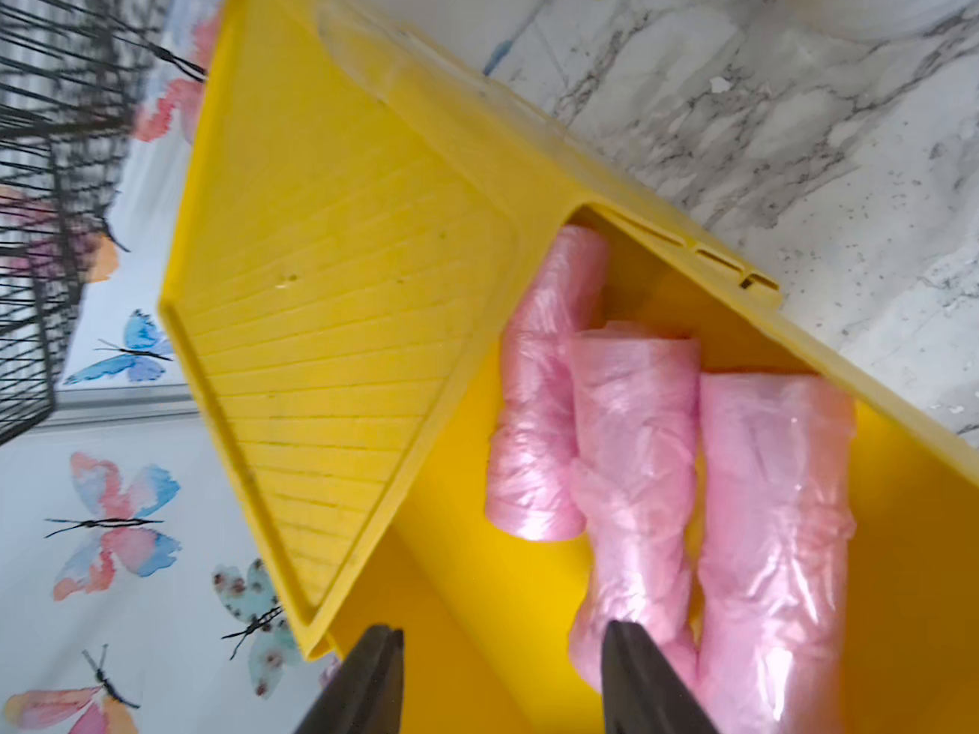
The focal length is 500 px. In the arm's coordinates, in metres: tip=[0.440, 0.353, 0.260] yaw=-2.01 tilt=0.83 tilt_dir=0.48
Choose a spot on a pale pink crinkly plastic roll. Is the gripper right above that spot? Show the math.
Pale pink crinkly plastic roll: pixel (637, 375)
Spot straight below the gripper: (634, 565)
Error right in the picture ~ 0.001 m
Error up in the picture ~ 0.050 m
Picture right, in the arm's axes = (cos(yaw), sin(yaw)) = (cos(-2.01), sin(-2.01)) = (-0.425, -0.905)
Picture up, in the arm's axes = (-sin(yaw), cos(yaw)) = (0.905, -0.425)
Move = error right * picture right + error up * picture up = 0.001 * (-0.425, -0.905) + 0.050 * (0.905, -0.425) = (0.045, -0.022) m
Target = tip + move = (0.440, 0.353) + (0.045, -0.022) = (0.485, 0.331) m
Length of the move = sqrt(0.045**2 + (-0.022)**2) = 0.050 m
Lined up (within 0.02 m)? 0.050 >= 0.02, so no
